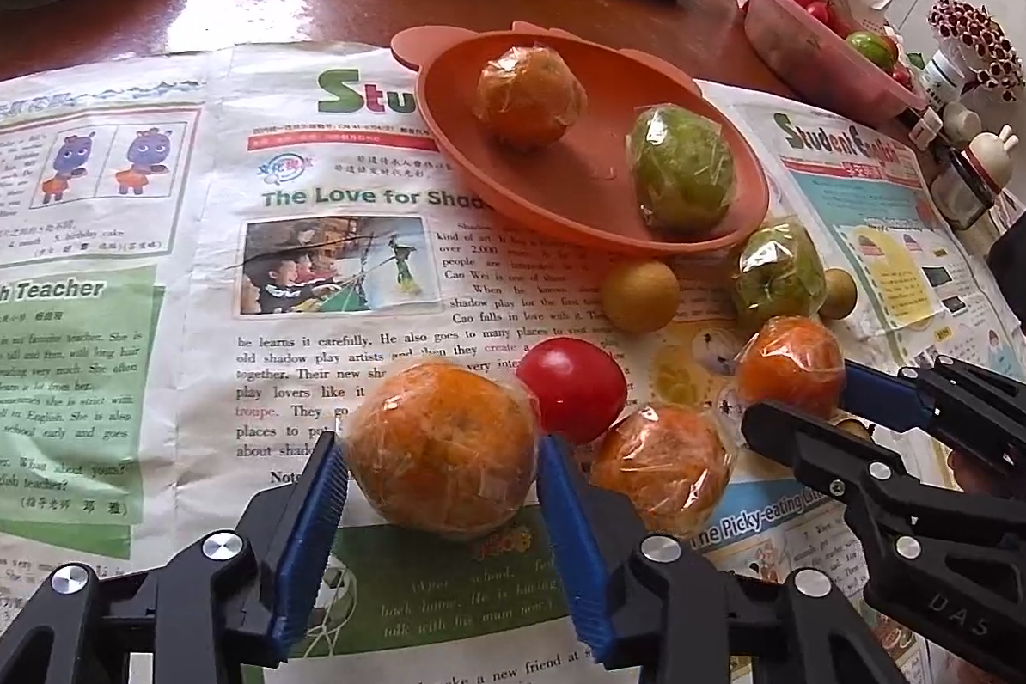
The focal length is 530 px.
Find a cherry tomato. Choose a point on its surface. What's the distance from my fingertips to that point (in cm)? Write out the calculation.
Where the fingertips would meet: pixel (437, 461), depth ≈ 13.1 cm
Cherry tomato: pixel (575, 383), depth ≈ 13.1 cm
Forward = object depth − fingertip depth = 13.1 − 13.1 = 0.0 cm
Right of the fingertips ≈ 3.5 cm
Down from the fingertips ≈ -1.9 cm
Distance = √(forward² + right² + down²) = √(0.0² + 3.5² + (-1.9)²) = 4.0 cm
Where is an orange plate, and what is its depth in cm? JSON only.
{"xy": [575, 190], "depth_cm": 20.0}
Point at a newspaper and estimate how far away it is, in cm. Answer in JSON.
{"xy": [74, 310], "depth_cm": 13.8}
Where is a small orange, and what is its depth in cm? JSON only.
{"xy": [794, 360], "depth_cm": 13.5}
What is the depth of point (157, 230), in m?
0.159
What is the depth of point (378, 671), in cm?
10.6
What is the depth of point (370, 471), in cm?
10.6
